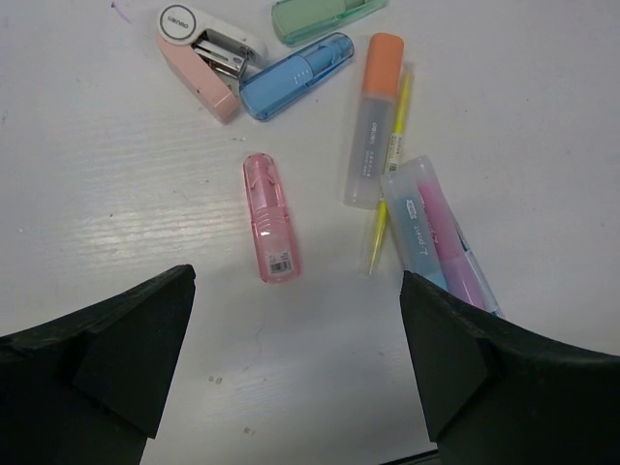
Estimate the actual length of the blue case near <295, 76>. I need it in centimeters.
8.5 centimetres
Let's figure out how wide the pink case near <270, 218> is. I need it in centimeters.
2.5 centimetres
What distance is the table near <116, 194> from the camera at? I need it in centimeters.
24.1 centimetres
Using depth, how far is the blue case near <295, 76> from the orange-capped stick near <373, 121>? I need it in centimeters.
5.9 centimetres
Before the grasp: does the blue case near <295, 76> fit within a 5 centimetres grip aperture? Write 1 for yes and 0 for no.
1
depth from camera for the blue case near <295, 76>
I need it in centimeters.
24.6 centimetres
